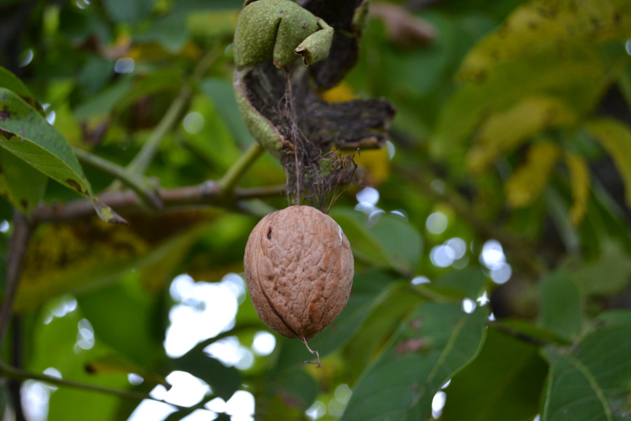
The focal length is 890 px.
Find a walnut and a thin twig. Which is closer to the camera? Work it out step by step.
Walnut: at (297, 271), depth ≈ 25.8 cm
Thin twig: at (165, 197), depth ≈ 33.4 cm
Compare the depths: 25.8 < 33.4
Closer: walnut
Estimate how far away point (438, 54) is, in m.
0.454
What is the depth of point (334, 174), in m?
0.285
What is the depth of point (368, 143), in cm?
29.2
